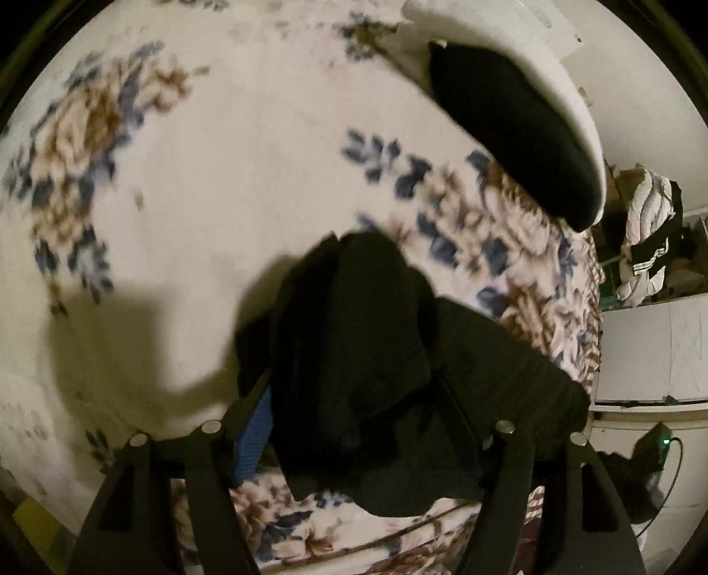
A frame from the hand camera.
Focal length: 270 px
camera-nearest of the spot at [196, 391] and the spot at [471, 297]: the spot at [196, 391]
spatial distance the spot at [570, 299] to the spot at [471, 297]: 252 millimetres
the spot at [154, 125] camera distance: 114 millimetres
the spot at [469, 166] camera depth: 245 millimetres
the spot at [570, 299] distance from viewpoint: 323 millimetres
measured depth of the spot at [520, 222]: 273 millimetres
camera-to-spot at [492, 156] distance: 275 millimetres
